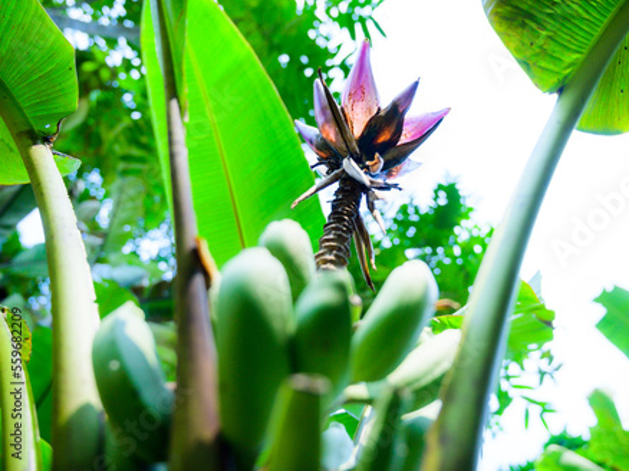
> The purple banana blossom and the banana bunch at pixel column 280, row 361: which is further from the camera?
The purple banana blossom.
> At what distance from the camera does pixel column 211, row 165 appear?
24.9 inches.
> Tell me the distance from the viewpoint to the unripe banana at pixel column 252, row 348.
14.3 inches.
